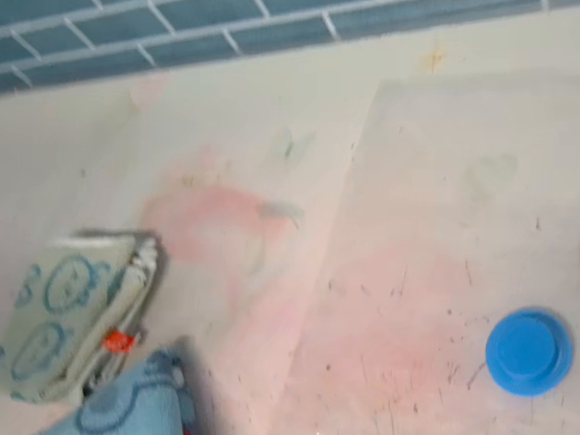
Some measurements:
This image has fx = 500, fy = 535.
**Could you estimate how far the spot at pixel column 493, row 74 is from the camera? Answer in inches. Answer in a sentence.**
Seen from the camera, the spot at pixel column 493, row 74 lies at a depth of 16.7 in.

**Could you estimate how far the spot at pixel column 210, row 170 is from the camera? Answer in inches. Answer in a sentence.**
Seen from the camera, the spot at pixel column 210, row 170 lies at a depth of 21.6 in.

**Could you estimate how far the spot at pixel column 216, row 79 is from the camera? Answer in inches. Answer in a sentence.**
Seen from the camera, the spot at pixel column 216, row 79 lies at a depth of 24.7 in.

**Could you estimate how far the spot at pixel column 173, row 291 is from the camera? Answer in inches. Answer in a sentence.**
Seen from the camera, the spot at pixel column 173, row 291 lies at a depth of 19.1 in.

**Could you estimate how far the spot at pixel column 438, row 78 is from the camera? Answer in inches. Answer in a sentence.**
Seen from the camera, the spot at pixel column 438, row 78 lies at a depth of 17.9 in.

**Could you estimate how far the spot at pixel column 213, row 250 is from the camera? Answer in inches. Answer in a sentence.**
Seen from the camera, the spot at pixel column 213, row 250 lies at a depth of 19.2 in.

